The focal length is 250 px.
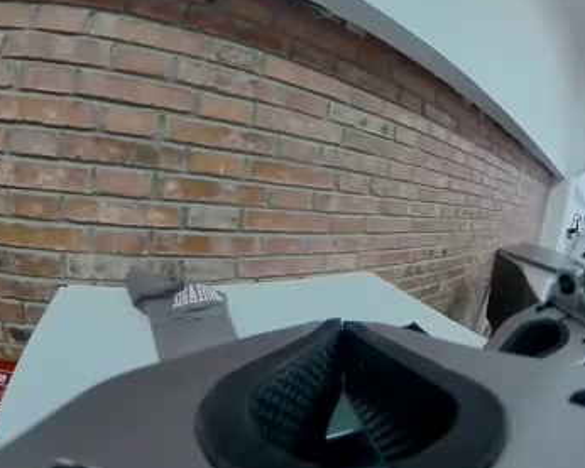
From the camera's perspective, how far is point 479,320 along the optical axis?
1.522 m

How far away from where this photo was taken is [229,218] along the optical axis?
0.572m

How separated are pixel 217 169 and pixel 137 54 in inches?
11.02

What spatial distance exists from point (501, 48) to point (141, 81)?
3.927 ft

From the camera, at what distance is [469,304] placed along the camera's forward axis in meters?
1.337

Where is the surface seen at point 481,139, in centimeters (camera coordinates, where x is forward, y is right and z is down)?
(91.7, 85.6, -41.9)

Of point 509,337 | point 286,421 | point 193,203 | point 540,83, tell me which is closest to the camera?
point 286,421

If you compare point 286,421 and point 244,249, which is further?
point 244,249

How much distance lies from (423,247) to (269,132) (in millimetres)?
739

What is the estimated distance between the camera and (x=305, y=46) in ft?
1.659

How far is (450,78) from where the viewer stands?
0.627 meters

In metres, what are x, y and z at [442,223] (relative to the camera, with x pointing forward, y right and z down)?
(0.938, 0.610, -0.028)

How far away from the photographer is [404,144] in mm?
723

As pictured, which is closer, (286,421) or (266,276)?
(286,421)

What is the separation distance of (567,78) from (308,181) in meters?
2.541

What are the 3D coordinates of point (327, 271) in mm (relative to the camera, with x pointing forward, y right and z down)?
(738, 98, 109)

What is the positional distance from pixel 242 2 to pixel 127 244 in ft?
1.840

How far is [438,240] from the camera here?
0.962 meters

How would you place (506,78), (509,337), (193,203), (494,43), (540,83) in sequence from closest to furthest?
1. (509,337)
2. (193,203)
3. (494,43)
4. (506,78)
5. (540,83)

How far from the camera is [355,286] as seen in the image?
703mm

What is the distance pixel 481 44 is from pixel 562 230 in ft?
7.772

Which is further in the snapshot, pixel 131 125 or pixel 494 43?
pixel 494 43

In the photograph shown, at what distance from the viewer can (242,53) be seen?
46.4cm
